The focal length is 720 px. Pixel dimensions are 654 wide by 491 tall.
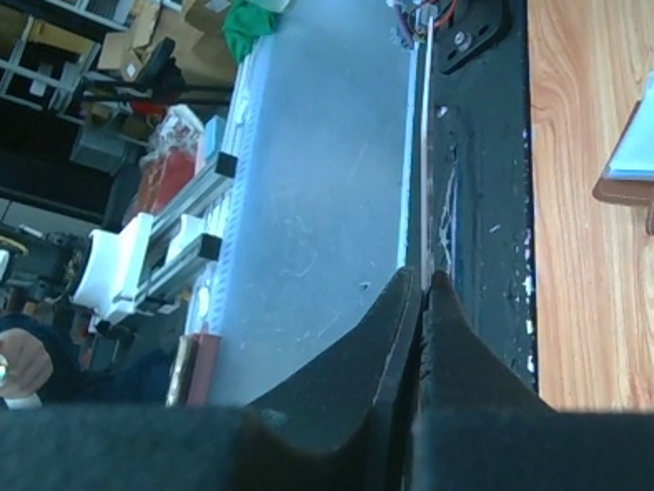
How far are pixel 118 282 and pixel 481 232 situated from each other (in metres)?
0.763

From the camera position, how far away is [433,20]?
0.545 meters

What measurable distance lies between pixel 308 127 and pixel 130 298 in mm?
451

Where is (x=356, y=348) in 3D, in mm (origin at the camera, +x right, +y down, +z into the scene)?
(5, 14, 100)

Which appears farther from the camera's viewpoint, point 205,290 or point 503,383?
point 205,290

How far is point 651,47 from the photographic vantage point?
0.341 metres

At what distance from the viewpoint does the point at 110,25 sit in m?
4.077

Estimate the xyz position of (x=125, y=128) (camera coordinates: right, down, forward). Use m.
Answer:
(-1.147, -0.690, 4.401)

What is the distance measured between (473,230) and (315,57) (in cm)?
40.4

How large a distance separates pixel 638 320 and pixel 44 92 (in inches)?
176.79

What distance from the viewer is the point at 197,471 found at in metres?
0.034

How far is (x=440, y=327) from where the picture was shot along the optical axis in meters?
0.107

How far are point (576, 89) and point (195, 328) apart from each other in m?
0.576

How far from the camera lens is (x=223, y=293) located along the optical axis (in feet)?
2.642

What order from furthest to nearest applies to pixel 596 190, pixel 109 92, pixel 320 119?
1. pixel 109 92
2. pixel 320 119
3. pixel 596 190

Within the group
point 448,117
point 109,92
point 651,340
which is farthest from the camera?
point 109,92

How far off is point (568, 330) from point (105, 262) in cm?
86.3

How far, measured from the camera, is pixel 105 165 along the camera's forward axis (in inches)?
176.85

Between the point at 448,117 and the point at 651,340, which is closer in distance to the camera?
the point at 651,340

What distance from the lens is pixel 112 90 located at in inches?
161.99

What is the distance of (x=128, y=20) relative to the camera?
13.480ft

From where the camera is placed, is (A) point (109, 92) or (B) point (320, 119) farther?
(A) point (109, 92)

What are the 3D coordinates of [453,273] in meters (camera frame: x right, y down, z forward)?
(0.079, 0.017, 0.438)
